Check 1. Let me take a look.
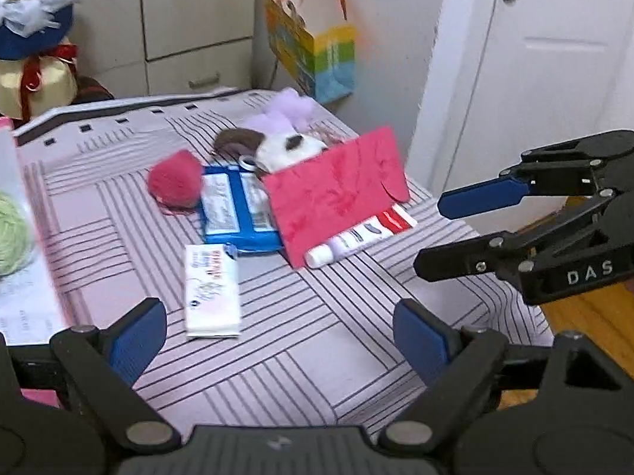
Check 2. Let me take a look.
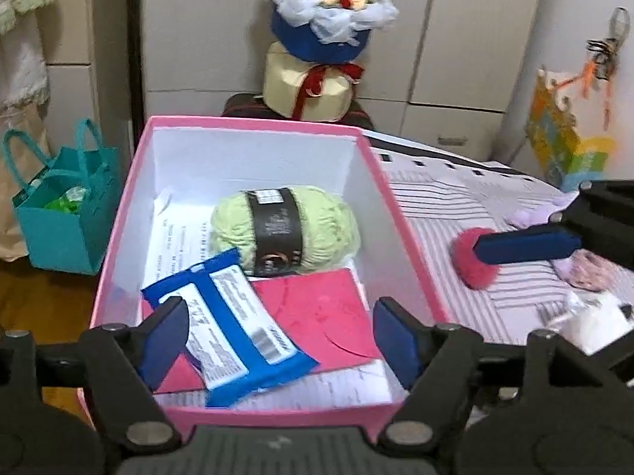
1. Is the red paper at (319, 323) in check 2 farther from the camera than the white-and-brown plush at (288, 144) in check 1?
no
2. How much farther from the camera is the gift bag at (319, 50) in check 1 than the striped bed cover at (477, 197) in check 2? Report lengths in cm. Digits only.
30.9
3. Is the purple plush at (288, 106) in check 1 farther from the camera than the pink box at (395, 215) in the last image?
yes
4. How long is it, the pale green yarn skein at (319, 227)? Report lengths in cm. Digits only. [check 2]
13.0
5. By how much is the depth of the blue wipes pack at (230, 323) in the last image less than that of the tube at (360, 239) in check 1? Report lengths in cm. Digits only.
10.9
